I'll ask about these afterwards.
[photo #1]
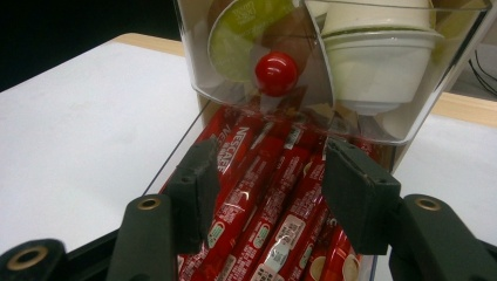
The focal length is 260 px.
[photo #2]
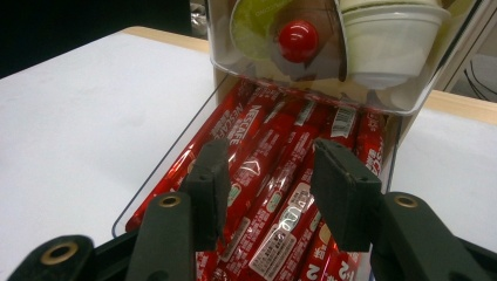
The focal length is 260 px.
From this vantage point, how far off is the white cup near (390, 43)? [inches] Around 5 inches
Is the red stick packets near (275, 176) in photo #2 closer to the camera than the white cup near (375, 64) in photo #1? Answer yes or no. No
